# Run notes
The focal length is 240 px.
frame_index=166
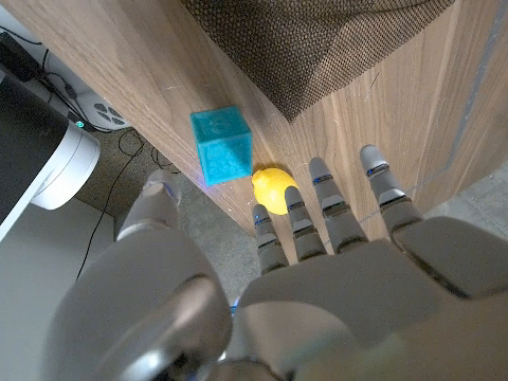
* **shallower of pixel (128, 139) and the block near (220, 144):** the block near (220, 144)
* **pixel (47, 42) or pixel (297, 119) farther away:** pixel (297, 119)
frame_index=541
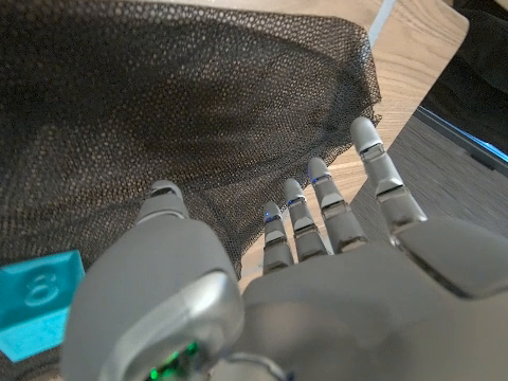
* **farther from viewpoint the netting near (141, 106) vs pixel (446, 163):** pixel (446, 163)
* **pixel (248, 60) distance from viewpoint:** 8 inches
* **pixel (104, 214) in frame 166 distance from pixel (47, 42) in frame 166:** 63 inches
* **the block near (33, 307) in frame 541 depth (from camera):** 7 inches
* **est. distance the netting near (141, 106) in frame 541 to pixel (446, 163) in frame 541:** 68 inches
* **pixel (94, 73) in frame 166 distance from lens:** 8 inches
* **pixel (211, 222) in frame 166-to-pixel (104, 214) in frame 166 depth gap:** 9 inches
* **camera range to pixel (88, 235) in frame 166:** 55 inches
